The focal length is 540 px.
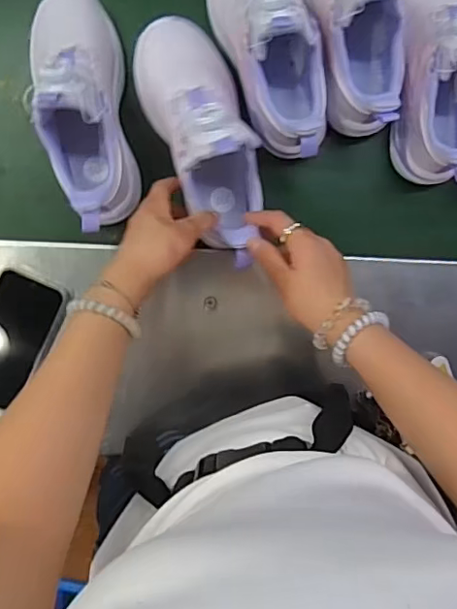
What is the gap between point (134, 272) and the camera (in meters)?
0.440

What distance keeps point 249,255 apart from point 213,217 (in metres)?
0.049

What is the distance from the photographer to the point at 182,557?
0.762 feet

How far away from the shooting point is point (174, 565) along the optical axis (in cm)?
22.7

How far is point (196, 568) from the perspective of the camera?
0.731 ft

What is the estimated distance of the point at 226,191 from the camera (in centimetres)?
56.3

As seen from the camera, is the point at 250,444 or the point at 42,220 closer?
the point at 250,444

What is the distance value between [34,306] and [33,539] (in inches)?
11.73

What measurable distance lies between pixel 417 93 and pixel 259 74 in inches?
6.14

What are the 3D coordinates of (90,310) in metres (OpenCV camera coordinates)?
(-0.104, 0.005, 0.413)

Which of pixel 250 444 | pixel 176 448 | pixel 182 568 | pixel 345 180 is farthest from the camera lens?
pixel 345 180

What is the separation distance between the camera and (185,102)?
496mm

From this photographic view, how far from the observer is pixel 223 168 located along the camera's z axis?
1.826 ft

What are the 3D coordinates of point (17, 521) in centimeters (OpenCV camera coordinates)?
(-12.6, 13.0, 33.2)

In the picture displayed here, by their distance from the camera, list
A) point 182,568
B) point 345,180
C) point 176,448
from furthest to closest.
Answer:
point 345,180 → point 176,448 → point 182,568

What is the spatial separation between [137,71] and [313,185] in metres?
0.221

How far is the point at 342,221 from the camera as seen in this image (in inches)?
24.55

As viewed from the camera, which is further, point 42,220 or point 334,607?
point 42,220

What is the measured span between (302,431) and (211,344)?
7.92 inches

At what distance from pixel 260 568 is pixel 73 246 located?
44.0cm

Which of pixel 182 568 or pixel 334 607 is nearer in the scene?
pixel 334 607

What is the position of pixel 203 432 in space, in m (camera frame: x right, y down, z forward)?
(-0.021, 0.112, 0.473)

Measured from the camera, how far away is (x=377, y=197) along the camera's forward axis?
0.611 meters
